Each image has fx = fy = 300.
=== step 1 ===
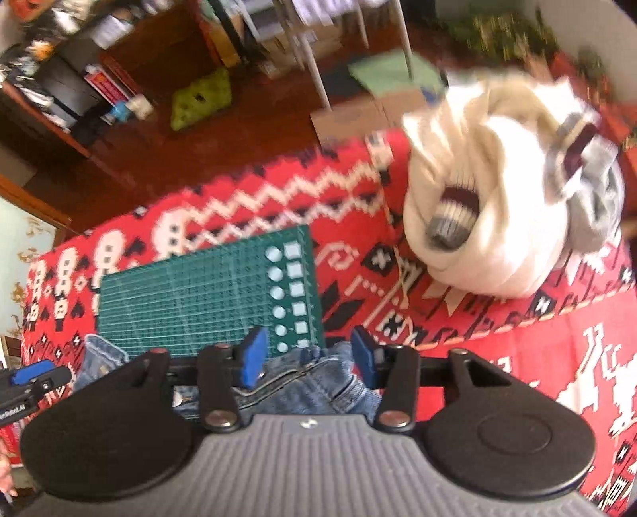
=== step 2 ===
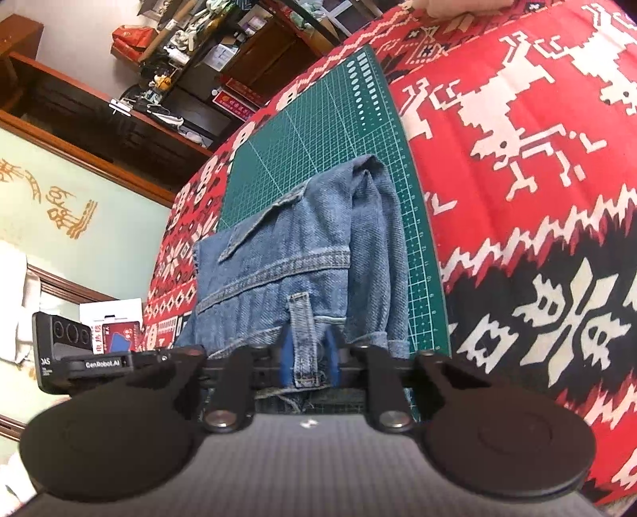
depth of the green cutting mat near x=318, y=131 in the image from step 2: 315 mm
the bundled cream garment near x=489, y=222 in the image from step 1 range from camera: 158 mm
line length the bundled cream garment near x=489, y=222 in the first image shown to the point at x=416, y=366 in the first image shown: 125 mm
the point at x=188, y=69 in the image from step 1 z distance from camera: 1220 mm
